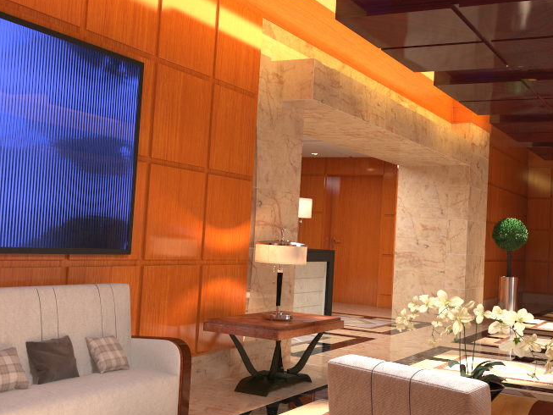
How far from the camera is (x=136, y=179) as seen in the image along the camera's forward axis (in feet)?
18.9

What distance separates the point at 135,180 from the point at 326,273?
7.24 metres

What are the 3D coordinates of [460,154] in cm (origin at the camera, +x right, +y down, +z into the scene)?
(306, -88, 1241)

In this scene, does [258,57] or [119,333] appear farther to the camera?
[258,57]

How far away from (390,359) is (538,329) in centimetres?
514

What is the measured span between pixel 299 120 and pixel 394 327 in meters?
4.93

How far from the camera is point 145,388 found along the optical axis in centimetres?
476

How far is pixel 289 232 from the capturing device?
26.3 feet

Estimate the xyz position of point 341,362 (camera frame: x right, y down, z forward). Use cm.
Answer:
(21, 49, 238)

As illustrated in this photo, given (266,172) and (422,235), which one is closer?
(266,172)

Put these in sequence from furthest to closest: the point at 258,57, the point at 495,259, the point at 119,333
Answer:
the point at 495,259 → the point at 258,57 → the point at 119,333

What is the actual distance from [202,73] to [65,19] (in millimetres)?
1612

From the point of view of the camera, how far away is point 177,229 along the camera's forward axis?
6217mm

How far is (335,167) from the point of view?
15.7 metres

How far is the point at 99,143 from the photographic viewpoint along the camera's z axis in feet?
17.4

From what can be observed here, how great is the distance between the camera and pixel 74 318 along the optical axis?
481cm

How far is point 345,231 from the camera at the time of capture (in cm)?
1585

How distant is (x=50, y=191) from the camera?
4920mm

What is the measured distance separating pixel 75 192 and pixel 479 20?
3693mm

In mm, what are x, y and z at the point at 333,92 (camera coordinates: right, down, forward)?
(610, -1234, 8031)

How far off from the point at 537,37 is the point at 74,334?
485 cm

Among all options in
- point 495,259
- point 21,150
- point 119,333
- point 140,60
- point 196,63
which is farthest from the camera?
point 495,259

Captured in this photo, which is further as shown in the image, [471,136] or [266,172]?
[471,136]
